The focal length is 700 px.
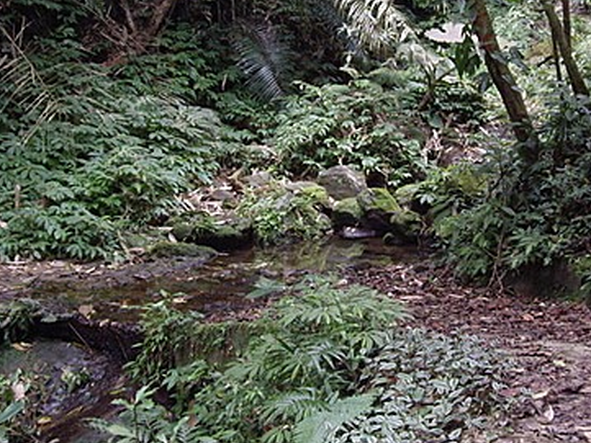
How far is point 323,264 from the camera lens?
7055 mm

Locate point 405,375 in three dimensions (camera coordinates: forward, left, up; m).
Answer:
(3.21, -0.51, -0.71)

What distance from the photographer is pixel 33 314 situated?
18.0 ft

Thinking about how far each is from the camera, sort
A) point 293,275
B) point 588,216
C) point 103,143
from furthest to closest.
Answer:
point 103,143, point 293,275, point 588,216

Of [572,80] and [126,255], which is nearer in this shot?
[572,80]

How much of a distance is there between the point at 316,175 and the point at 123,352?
4.73 metres

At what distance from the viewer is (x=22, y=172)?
26.0ft

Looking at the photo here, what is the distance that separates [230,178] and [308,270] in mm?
2879

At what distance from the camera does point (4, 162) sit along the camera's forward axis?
8.00 metres

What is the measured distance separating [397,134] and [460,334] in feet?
20.2

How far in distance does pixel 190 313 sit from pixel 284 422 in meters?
2.03

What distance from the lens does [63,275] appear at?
6629mm

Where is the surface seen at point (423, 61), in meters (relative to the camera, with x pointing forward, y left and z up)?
(10.23, -1.91, 2.40)

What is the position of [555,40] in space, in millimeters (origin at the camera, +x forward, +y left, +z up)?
(5578, -2169, 1518)

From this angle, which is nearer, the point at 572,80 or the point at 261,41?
the point at 572,80

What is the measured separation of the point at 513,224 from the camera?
209 inches

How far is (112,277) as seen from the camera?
663 centimetres

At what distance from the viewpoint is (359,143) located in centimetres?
963

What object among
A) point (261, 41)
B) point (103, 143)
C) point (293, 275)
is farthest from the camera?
point (261, 41)

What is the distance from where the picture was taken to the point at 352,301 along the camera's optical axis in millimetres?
3847

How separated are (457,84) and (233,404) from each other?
7.94 metres

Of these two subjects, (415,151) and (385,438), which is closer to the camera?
(385,438)

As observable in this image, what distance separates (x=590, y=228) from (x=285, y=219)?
3963mm
